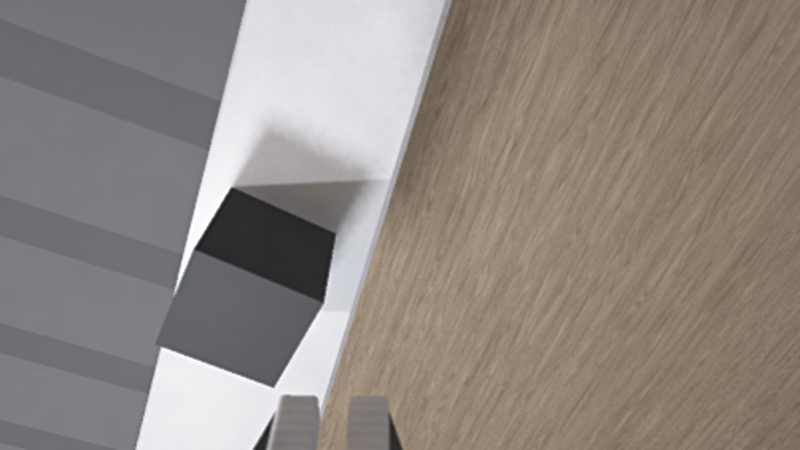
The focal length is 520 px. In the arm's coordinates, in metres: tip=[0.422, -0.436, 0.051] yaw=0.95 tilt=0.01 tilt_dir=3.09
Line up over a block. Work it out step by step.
Block: pixel (250, 290)
Where the gripper would land: (356, 223)
Gap right in the image ~ -0.026 m
Gap up in the image ~ 0.001 m
Image right, in the arm's axes = (cos(yaw), sin(yaw)) = (cos(0.95), sin(0.95)) = (0.582, 0.813)
Image up, in the arm's axes = (-sin(yaw), cos(yaw)) = (-0.813, 0.582)
Move = gap right * image right + gap up * image up = -0.026 * (0.582, 0.813) + 0.001 * (-0.813, 0.582) = (-0.016, -0.021) m
Target = tip + move = (0.422, -0.436) + (-0.016, -0.021) = (0.406, -0.457) m
Distance to move = sqrt((-0.016)**2 + (-0.021)**2) = 0.026 m
Lined up to begin with (within 0.02 m)? 0.026 >= 0.02, so no
